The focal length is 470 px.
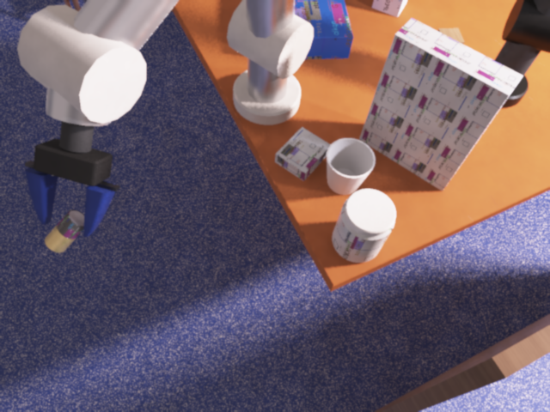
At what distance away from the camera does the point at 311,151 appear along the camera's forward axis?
0.910 meters

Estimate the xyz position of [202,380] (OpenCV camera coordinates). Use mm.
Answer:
(-200, 482, 1302)

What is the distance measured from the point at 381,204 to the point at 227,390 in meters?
0.799

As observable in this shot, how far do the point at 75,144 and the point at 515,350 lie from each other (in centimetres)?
57.1

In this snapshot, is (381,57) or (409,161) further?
(381,57)

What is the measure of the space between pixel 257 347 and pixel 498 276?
0.800 m

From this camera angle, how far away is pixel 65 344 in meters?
1.329

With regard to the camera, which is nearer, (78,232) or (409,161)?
(78,232)

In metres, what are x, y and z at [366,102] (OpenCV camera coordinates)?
(0.198, -0.224, 1.020)

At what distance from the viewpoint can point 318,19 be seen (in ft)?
3.456

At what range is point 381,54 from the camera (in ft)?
3.601

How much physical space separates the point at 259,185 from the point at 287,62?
813mm

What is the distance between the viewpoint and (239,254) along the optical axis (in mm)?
1497

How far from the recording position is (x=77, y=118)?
1.979 ft

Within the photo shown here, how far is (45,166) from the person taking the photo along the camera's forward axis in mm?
641

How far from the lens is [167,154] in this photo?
1.673 meters

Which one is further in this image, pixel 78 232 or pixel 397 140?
pixel 397 140
